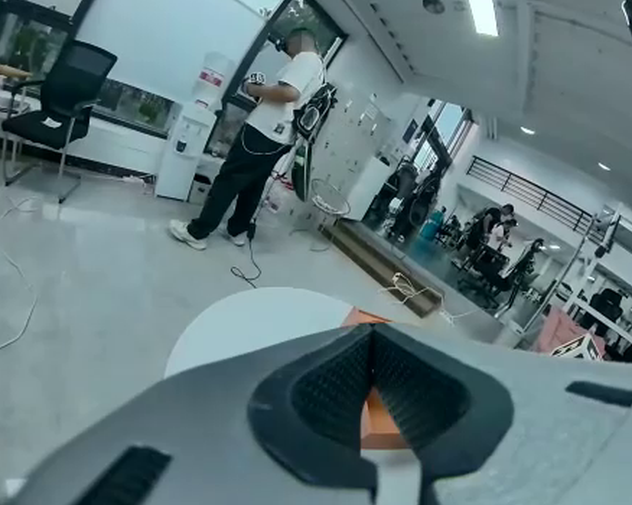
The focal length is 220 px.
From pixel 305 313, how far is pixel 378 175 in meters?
3.08

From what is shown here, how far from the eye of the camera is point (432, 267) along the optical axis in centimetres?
316.2

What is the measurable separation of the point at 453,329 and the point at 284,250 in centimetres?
206.3

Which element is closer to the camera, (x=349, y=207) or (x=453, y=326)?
(x=453, y=326)

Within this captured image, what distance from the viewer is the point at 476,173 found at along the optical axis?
5086 millimetres

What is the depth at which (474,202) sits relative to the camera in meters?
5.23

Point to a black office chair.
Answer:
(55,103)

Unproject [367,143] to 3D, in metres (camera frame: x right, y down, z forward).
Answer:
(0.648, -1.464, 2.633)

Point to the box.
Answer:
[381,424]

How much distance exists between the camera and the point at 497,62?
1310 millimetres

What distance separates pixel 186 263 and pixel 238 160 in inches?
29.89

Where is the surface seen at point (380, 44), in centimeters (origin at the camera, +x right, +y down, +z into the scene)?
(72.8, -283.3, 207.2)

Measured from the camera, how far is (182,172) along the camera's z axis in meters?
1.84

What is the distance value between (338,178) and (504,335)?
2890 mm

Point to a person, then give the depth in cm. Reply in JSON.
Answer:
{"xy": [248, 147], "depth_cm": 132.5}

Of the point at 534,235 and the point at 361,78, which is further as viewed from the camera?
the point at 534,235

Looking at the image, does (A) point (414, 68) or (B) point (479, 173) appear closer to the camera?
(A) point (414, 68)

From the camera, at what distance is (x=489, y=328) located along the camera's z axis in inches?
87.04

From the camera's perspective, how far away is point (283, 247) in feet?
7.43

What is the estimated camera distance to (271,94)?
45.47 inches
